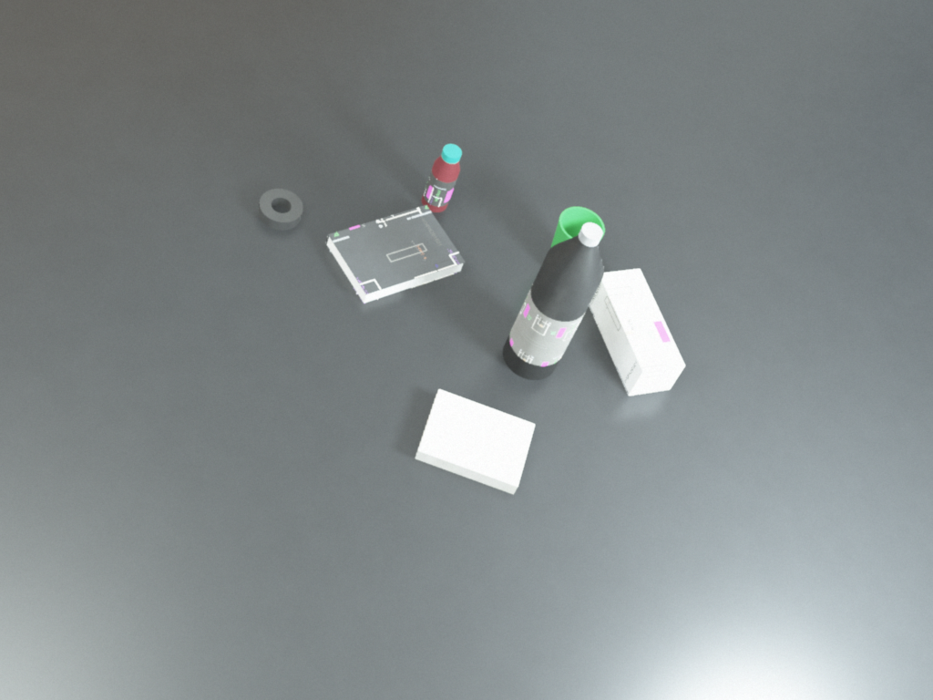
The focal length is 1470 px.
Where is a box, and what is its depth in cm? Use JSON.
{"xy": [476, 441], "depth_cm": 214.8}
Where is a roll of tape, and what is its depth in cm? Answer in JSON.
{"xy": [276, 217], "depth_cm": 230.3}
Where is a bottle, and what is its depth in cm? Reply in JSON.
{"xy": [442, 179], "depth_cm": 235.3}
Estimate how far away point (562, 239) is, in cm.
232.1
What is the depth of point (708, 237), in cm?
254.2
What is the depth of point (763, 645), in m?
2.099
